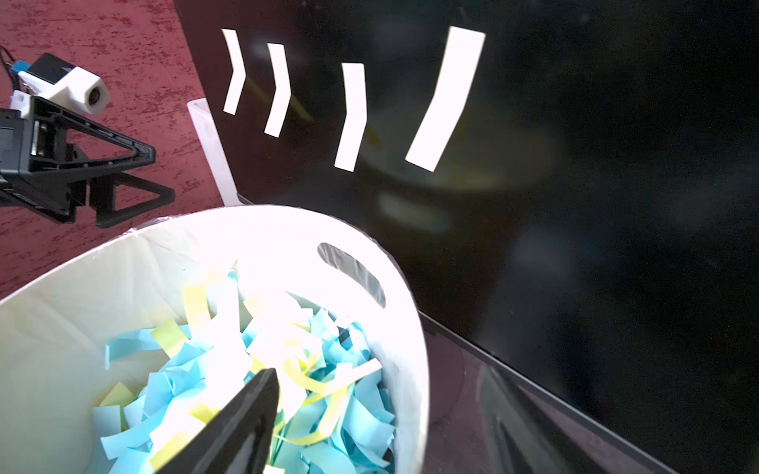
**Question:** how much do we shift the wrist sideways to center the fingers on the narrow yellow sticky note at pixel (167, 334)
Round it.
**Answer:** left by 0.20 metres

**Question:** How far does the TCP still need to travel forward to reach the level of the narrow yellow sticky note at pixel (167, 334)? Round it.
**Answer:** 0.12 metres

